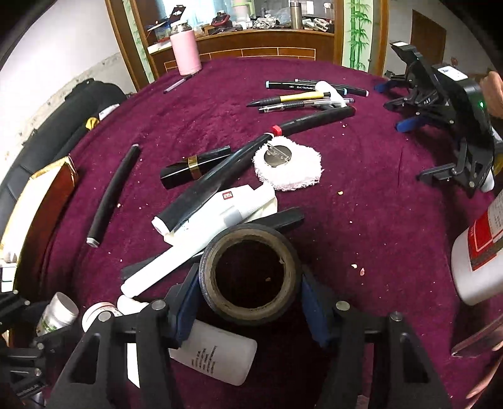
sensor-to-black tape roll seen at 248,232 distance - 0.110 meters
breadth of the black tape roll seen at 248,232 - 0.057 meters
